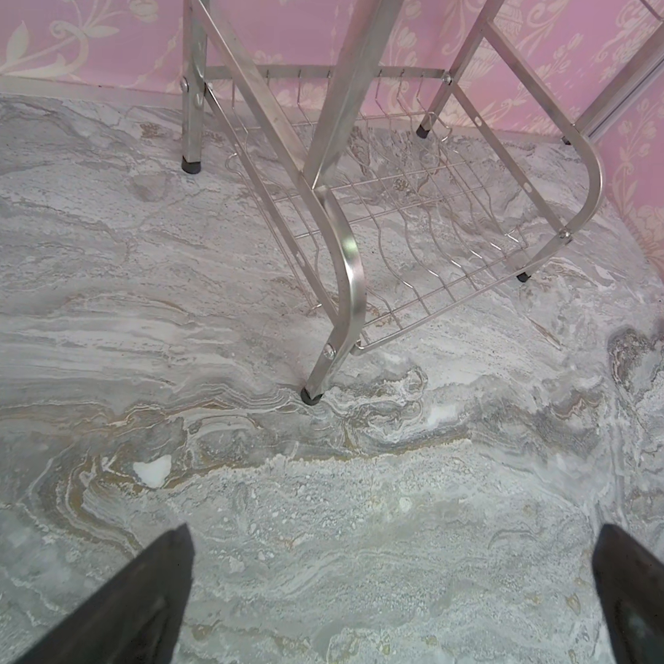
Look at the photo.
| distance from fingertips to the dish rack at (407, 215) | 417 millimetres |
